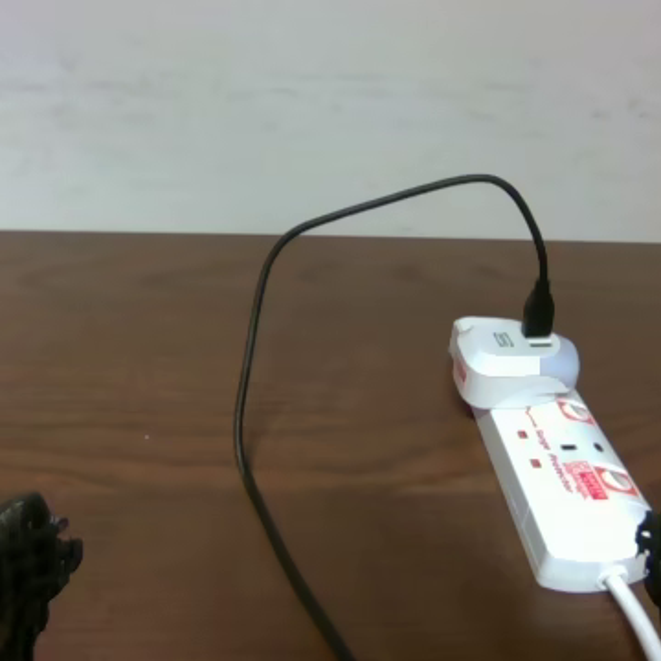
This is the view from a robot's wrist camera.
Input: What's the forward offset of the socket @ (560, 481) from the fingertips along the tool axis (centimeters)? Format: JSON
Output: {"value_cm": 16.9}
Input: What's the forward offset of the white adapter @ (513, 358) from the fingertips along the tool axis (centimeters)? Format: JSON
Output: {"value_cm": 23.0}
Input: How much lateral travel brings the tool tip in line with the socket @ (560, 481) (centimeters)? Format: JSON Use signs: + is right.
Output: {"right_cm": 10.8}
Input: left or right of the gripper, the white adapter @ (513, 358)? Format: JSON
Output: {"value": "right"}
